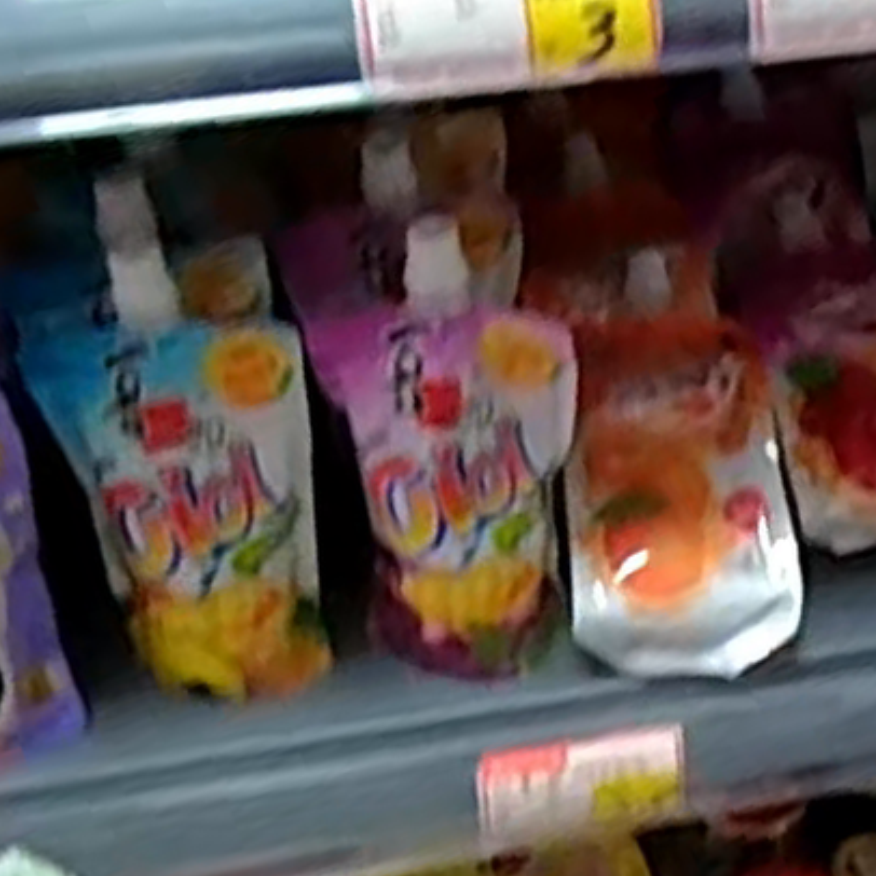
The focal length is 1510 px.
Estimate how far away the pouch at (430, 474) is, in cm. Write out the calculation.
Opposite edges: (368, 211), (492, 677)
Physical size ~ 15.9 cm
Apparent size = sqrt((492 - 368)**2 + (677 - 211)**2) = 482 px
Distance = focal length * physical size / apparent size = 1510 * 15.9 / 482 = 49.8 cm
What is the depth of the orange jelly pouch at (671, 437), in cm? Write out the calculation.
Opposite edges: (670, 245), (690, 676)
Physical size ~ 15.9 cm
Apparent size = sqrt((690 - 670)**2 + (676 - 245)**2) = 431 px
Distance = focal length * physical size / apparent size = 1510 * 15.9 / 431 = 55.7 cm
